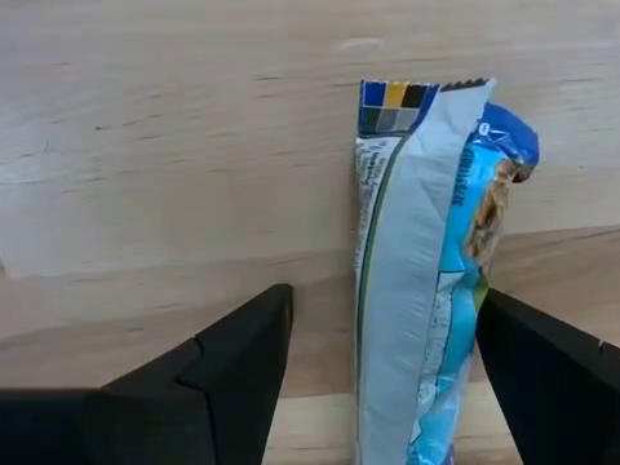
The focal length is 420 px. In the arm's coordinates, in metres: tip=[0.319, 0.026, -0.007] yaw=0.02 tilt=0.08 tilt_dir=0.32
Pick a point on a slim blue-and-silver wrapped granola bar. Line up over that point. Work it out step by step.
Slim blue-and-silver wrapped granola bar: at (428, 273)
Spot straight below the gripper: (392, 309)
Gap right in the image ≈ 0.000 m
Gap up in the image ≈ 0.024 m
Image right, in the arm's axes = (cos(yaw), sin(yaw)) = (cos(0.02), sin(0.02)) = (1.000, 0.020)
Image up, in the arm's axes = (-sin(yaw), cos(yaw)) = (-0.020, 1.000)
Move = gap right × image right + gap up × image up = 0.000 × (1.000, 0.020) + 0.024 × (-0.020, 1.000) = (0.000, 0.024) m
New position = tip + move = (0.319, 0.026) + (0.000, 0.024) = (0.319, 0.050) m
Distance to move = √(0.000² + 0.024²) = 0.024 m
Lined up to begin with (within 0.02 m)? 0.024 ≥ 0.02, so no
